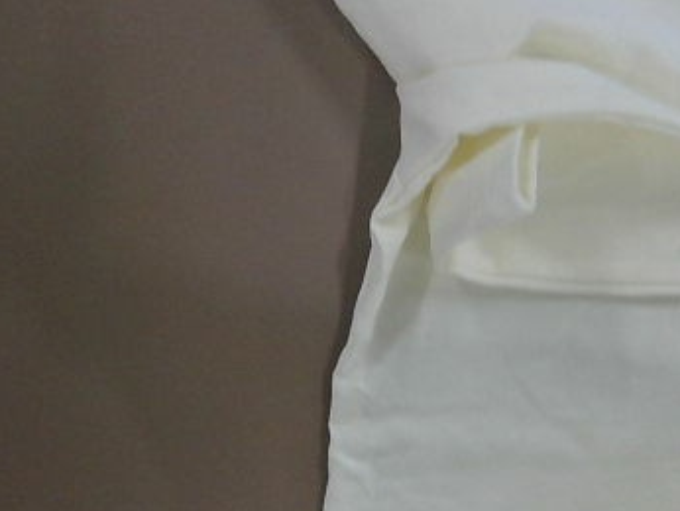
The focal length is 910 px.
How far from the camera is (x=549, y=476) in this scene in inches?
13.68

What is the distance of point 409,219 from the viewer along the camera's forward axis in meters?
0.34

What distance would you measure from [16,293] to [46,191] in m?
0.04

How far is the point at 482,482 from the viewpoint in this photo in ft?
1.14

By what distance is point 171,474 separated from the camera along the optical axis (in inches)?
13.33

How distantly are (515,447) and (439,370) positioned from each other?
40mm

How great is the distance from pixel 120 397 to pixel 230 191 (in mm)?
87

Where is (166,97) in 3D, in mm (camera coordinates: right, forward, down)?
(-66, 345, -60)

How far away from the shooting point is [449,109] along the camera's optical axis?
1.044 feet

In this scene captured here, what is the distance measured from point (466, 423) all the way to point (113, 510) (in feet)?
0.44

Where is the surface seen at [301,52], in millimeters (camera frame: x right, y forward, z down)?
(-15, 349, -78)

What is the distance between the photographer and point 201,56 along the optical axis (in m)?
0.35

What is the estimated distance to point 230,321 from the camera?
0.34 metres

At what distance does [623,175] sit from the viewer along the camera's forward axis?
352 mm

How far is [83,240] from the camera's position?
0.34 meters

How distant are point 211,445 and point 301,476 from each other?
35mm

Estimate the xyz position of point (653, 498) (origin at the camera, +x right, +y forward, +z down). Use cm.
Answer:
(11.6, 34.9, 9.0)

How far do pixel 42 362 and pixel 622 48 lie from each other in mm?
250
